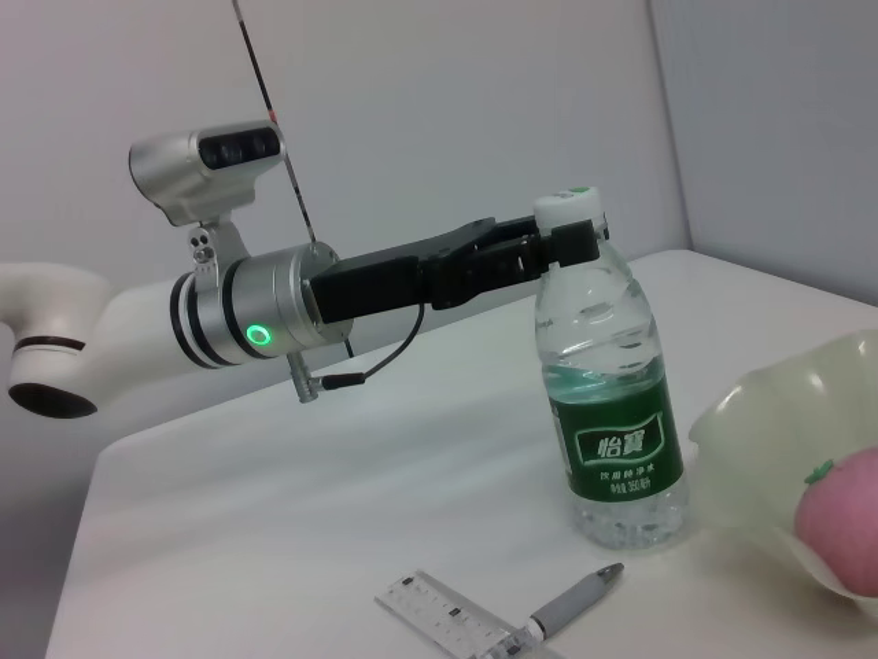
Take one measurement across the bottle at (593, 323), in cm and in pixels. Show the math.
True size ≈ 18.2 cm
Edges: (567, 191), (638, 546)
Size in the image = √((638 − 567)² + (546 − 191)²) = 362 px
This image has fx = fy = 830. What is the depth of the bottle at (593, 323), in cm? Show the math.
Depth = focal length × true size / size in the image = 830 × 18.2 / 362 = 41.7 cm
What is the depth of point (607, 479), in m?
0.403
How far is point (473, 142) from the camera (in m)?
0.797
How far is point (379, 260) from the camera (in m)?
0.420
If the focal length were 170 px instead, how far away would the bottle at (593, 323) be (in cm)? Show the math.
Depth = focal length × true size / size in the image = 170 × 18.2 / 362 = 8.5 cm
